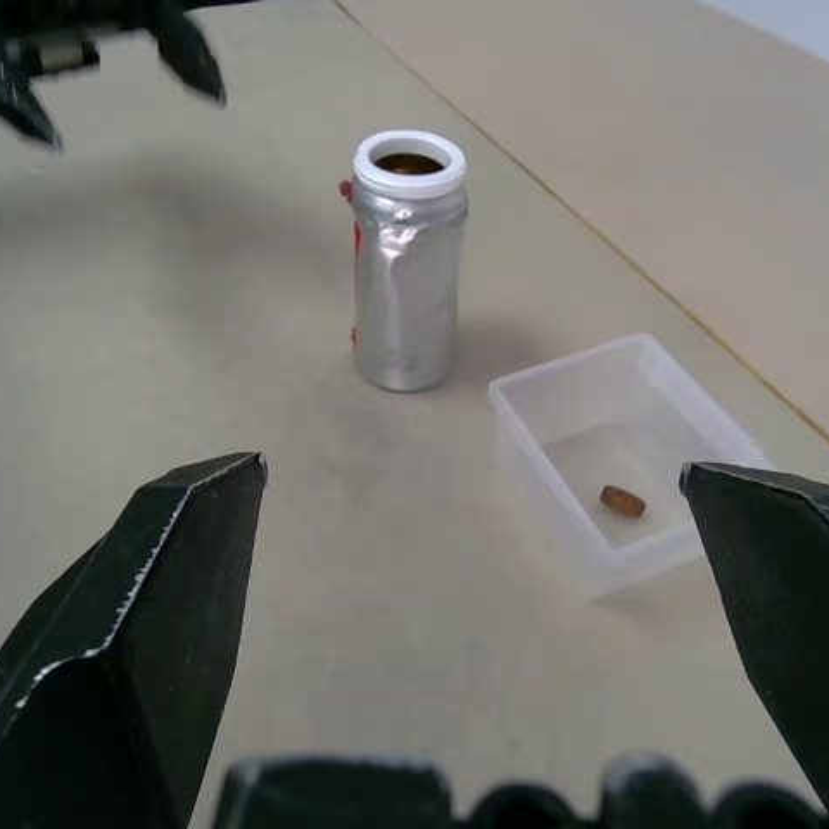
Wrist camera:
the jar span: 11.2 cm.
Euclidean distance the jar to the box: 9.3 cm.
width across the jar: 4.4 cm.
camera range to the box: 29.5 cm.
